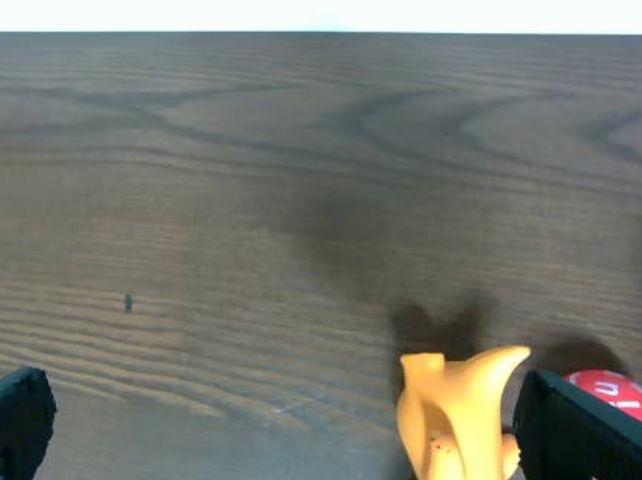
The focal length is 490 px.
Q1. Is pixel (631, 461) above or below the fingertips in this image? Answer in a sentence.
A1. Pixel (631, 461) appears below the fingertips in the image.

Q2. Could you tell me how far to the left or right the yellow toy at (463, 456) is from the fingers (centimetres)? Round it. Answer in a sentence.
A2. I need to move sideways to line up with the yellow toy at (463, 456), and the move is 10 cm right.

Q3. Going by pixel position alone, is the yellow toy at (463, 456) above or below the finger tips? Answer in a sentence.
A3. The yellow toy at (463, 456) appears below the finger tips in the picture.

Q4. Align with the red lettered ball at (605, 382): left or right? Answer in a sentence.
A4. The side of the gripper that the red lettered ball at (605, 382) is on is the right.

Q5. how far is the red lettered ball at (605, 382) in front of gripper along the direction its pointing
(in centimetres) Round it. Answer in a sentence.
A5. The approach-axis offset between the TCP and the red lettered ball at (605, 382) is 13 cm.

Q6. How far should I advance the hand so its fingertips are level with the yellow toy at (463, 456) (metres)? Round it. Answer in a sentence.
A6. Looking down the gripper's axis, the fingertips are behind the yellow toy at (463, 456) by 0.11 m.

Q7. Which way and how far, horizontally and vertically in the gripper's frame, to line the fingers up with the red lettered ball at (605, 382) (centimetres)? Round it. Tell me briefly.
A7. It's 19 cm right and 13 cm down.

